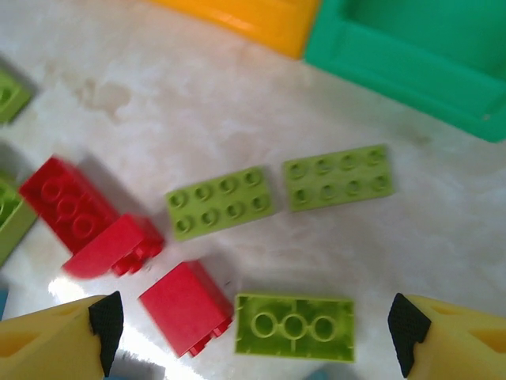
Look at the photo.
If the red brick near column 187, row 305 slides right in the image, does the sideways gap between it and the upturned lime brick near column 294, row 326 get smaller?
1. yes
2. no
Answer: 1
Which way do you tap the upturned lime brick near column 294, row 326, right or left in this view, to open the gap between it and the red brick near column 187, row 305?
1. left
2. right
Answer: 2
